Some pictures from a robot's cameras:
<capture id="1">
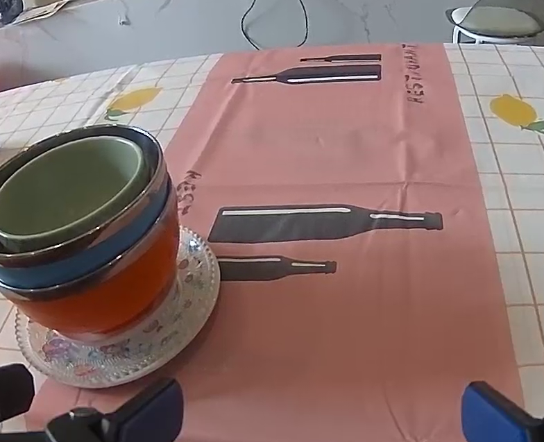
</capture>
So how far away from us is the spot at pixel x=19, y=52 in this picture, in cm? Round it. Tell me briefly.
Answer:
It's about 178 centimetres away.
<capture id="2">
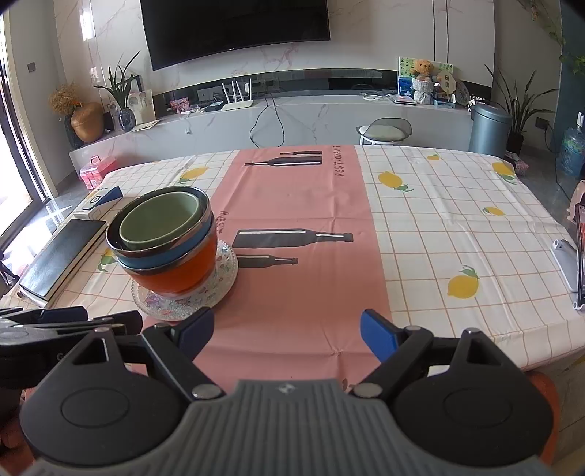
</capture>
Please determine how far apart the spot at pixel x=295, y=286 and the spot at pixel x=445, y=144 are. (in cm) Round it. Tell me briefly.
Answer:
Around 162 centimetres, point to point.
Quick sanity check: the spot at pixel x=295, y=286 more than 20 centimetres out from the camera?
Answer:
Yes.
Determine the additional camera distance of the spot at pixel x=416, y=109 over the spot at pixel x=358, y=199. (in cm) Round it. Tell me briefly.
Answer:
Looks like 87 centimetres.
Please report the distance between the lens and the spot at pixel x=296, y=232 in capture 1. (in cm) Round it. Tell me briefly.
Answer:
38 centimetres, roughly.
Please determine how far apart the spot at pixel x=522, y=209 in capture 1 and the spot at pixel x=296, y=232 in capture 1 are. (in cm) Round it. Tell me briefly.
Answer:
Roughly 17 centimetres.
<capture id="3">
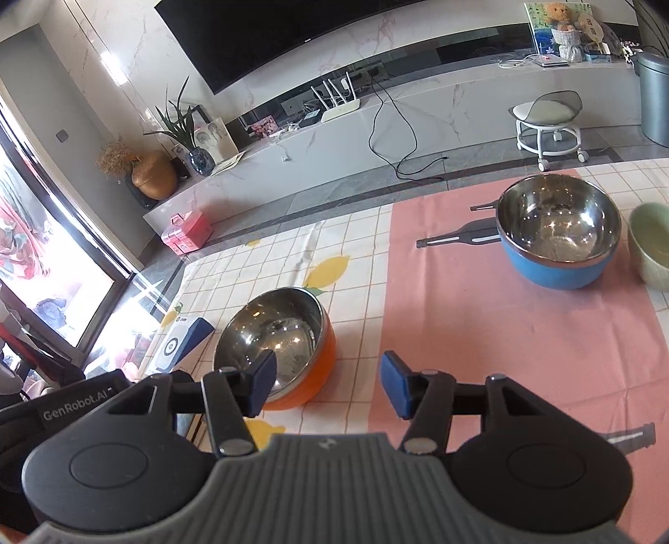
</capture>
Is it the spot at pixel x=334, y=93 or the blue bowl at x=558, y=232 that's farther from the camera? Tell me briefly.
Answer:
My answer is the spot at pixel x=334, y=93.
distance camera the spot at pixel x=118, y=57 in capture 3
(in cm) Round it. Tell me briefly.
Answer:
Close to 126 centimetres.
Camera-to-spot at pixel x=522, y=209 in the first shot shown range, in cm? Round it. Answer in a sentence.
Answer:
The camera is 36 centimetres from the spot at pixel x=522, y=209 in the first shot shown.
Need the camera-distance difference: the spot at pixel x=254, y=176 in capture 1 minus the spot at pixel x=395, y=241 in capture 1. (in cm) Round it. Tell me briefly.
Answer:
9 centimetres behind.
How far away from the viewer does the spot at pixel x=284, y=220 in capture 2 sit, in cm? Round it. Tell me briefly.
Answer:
Roughly 43 centimetres from the viewpoint.
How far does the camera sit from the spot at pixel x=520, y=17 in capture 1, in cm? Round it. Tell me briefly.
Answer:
It's about 117 centimetres away.
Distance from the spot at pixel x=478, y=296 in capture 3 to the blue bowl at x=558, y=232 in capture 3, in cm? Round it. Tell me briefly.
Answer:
Best guess: 11 centimetres.
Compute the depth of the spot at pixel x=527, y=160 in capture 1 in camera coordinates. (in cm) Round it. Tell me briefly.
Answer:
Close to 41 centimetres.
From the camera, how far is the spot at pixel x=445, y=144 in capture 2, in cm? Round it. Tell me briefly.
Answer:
Around 142 centimetres.
